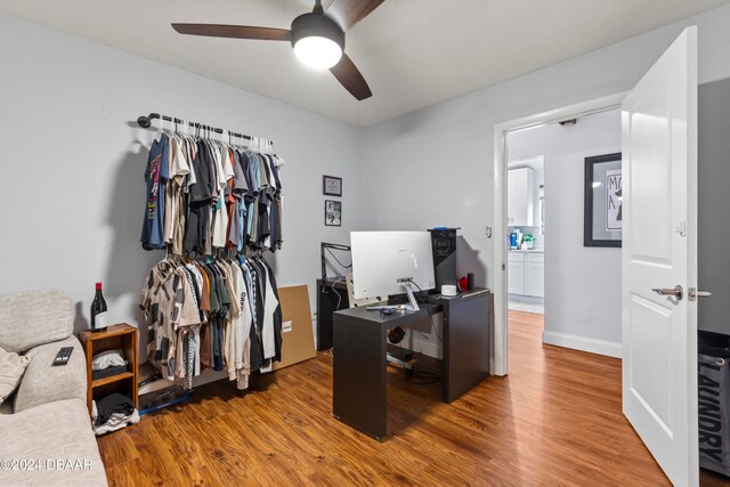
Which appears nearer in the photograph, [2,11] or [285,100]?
[2,11]

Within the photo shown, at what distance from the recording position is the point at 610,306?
3.40 m

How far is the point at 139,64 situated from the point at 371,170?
2.41m

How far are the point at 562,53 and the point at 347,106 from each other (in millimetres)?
1913

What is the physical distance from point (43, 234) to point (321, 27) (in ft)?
7.02

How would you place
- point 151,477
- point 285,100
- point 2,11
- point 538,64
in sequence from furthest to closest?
point 285,100, point 538,64, point 2,11, point 151,477

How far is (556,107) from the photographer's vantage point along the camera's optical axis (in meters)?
2.69

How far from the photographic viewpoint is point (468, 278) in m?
2.97

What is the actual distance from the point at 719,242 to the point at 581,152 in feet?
6.24

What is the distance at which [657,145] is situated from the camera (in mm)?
1824

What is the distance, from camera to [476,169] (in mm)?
3143

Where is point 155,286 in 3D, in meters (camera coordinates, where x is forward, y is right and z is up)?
(2.35, -1.45, -0.30)

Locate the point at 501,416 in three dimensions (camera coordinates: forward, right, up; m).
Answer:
(2.28, 0.92, -1.16)

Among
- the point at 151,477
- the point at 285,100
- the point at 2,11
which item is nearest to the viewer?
the point at 151,477

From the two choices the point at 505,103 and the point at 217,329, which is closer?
the point at 217,329

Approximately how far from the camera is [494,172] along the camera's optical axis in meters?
2.99

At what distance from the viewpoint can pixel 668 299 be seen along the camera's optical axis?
5.49ft

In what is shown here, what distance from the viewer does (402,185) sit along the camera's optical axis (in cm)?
380

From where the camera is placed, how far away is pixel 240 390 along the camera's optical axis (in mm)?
2719

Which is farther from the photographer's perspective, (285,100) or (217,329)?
(285,100)

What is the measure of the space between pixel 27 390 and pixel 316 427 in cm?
146

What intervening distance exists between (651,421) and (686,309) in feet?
2.47

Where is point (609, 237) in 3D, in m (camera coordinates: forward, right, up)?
(3.48, 2.50, 0.06)
